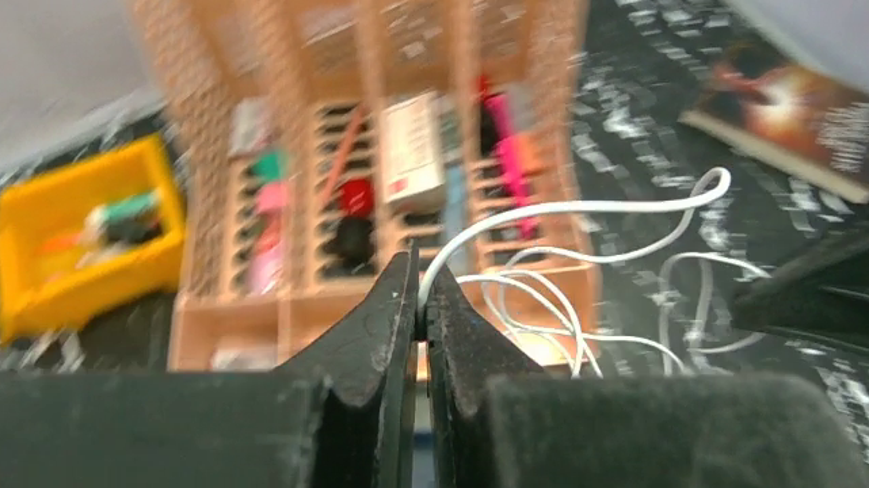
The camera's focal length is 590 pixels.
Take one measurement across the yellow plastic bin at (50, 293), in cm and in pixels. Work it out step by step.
Actual span ≈ 13.4 cm
Edge pixels: (55, 170), (104, 309)
Apparent span = √((104 - 55)² + (309 - 170)²) = 147 px
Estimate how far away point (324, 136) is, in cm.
63.0
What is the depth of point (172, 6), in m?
0.480
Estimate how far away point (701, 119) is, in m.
0.622
